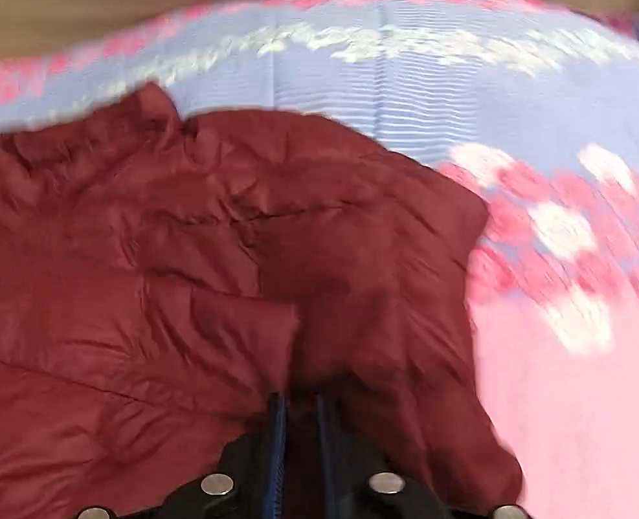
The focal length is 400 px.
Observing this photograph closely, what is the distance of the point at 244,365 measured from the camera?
0.136 meters

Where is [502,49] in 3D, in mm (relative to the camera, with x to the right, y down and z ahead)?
(150, -176, 270)

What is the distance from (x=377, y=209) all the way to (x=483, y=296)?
0.198 feet

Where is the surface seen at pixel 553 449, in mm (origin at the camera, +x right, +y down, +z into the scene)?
(97, 74, 128)

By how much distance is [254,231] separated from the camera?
0.175 meters

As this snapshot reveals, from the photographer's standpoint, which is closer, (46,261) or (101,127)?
(46,261)

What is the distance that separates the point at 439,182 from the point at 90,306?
0.168 metres

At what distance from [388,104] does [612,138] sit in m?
0.162

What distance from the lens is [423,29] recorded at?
11.42 inches

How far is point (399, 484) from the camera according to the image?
71 millimetres

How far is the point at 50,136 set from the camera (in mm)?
245

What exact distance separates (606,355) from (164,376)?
0.632 ft

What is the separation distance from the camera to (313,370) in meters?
0.128

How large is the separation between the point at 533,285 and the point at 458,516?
5.09 inches

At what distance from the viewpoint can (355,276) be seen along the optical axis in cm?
14.3

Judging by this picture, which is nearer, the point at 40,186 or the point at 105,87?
the point at 40,186

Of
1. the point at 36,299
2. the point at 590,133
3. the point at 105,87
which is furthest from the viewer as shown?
the point at 105,87

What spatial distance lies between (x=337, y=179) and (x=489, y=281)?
8.4 centimetres

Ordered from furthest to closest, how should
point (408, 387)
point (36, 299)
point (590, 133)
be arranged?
point (590, 133) > point (36, 299) > point (408, 387)

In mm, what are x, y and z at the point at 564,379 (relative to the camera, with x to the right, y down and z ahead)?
(106, 48, 142)

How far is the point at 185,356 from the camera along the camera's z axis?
0.142 metres

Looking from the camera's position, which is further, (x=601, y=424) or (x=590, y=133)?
(x=590, y=133)

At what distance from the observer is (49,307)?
0.154 metres
